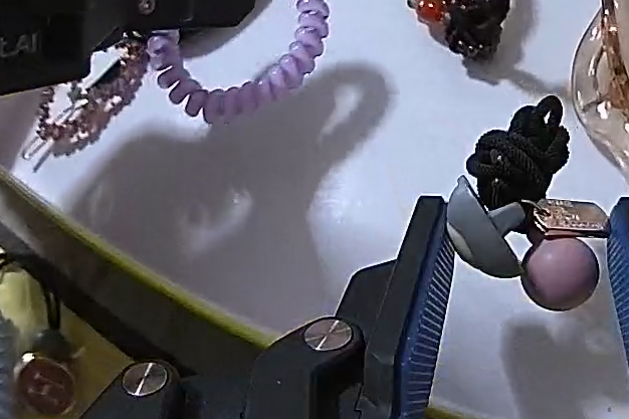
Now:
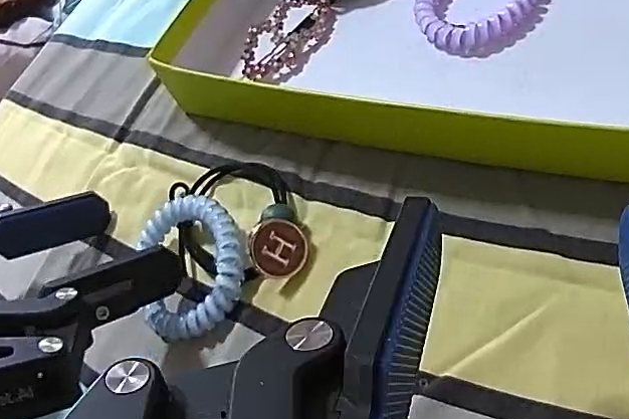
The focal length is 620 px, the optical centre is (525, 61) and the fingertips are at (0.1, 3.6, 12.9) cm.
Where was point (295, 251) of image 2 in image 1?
[64, 390]
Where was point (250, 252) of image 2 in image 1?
[17, 388]
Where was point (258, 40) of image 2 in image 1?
[54, 94]
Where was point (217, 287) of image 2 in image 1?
out of view
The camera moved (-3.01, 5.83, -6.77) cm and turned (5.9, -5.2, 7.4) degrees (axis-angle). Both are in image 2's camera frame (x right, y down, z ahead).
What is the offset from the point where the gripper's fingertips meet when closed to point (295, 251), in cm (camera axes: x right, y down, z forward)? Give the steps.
In image 1: (64, 390)
Lens distortion: too large to triangulate
Depth by eye ≈ 18.8 cm
Right of the camera ≈ -7.6 cm
Down from the camera ≈ 6.3 cm
From the fingertips = (right, down, depth) - fingertips = (-7.6, 6.3, 18.8) - (0.1, 3.6, 12.9) = (-7.7, 2.7, 5.9) cm
Is that point where the fingertips would close? no
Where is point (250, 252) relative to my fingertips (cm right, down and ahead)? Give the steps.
In image 1: (17, 388)
Lens distortion: too large to triangulate
Depth by eye ≈ 18.7 cm
Right of the camera ≈ -9.2 cm
Down from the camera ≈ 6.4 cm
From the fingertips = (right, down, depth) - fingertips = (-9.2, 6.4, 18.7) - (0.1, 3.6, 12.9) = (-9.3, 2.8, 5.8) cm
Is that point where the fingertips would close? no
